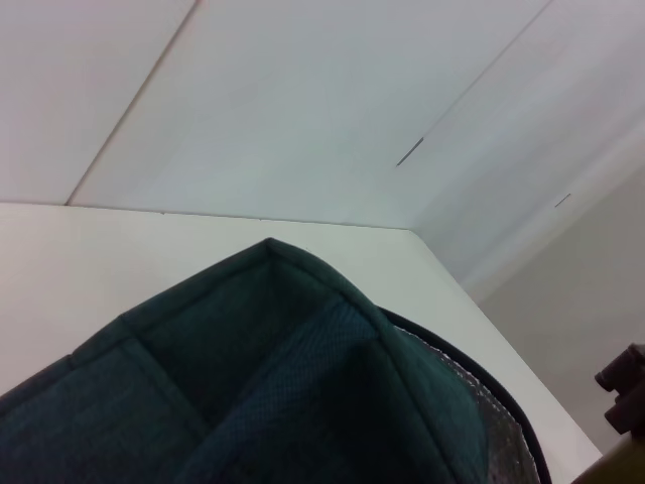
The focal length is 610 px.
Q: What's the distance to point (601,207) from the camera position? Answer in inches.
A: approx. 59 inches
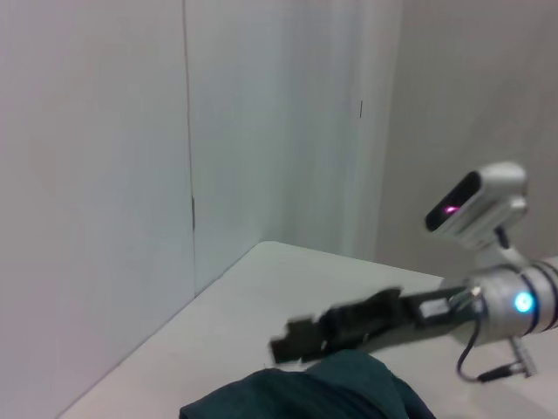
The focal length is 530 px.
Q: What's the distance to point (275,118) from the camera position? Answer in inches.
A: approx. 33 inches
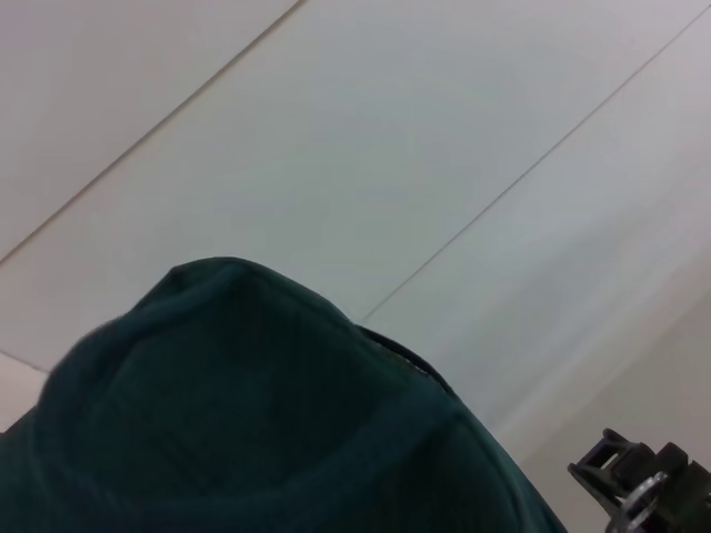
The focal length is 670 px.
Q: What's the distance to point (646,42) from the camera position? Answer in inches.
A: approx. 28 inches
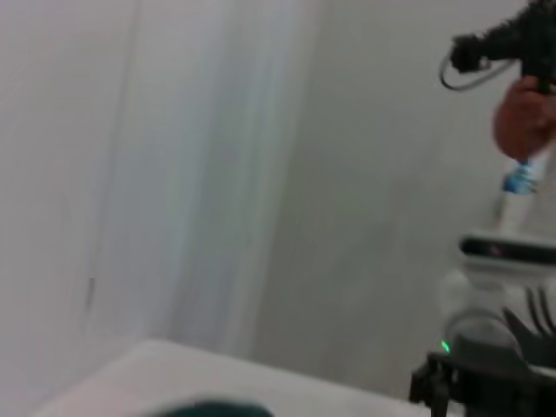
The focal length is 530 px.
Q: What's the distance to point (367,339) from the camera position? Answer in inches.
A: approx. 65 inches
